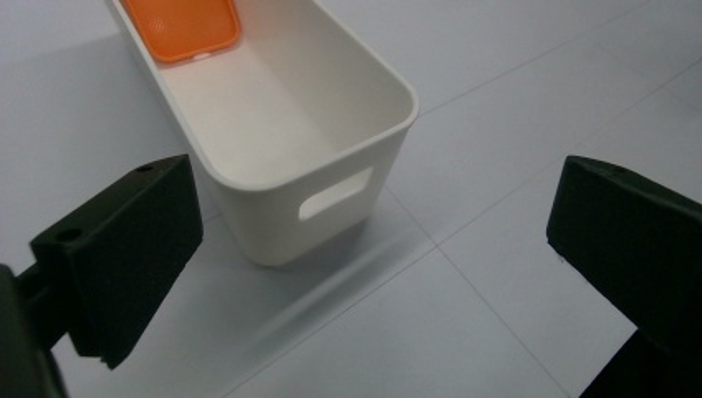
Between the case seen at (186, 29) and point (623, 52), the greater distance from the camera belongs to point (623, 52).
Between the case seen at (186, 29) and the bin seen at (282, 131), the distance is 4.8in.
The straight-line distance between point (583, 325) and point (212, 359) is 8.2in.
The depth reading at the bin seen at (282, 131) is 10.3in.
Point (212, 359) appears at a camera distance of 7.0in.
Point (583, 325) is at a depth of 8.2in.
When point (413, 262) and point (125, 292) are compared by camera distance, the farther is point (413, 262).
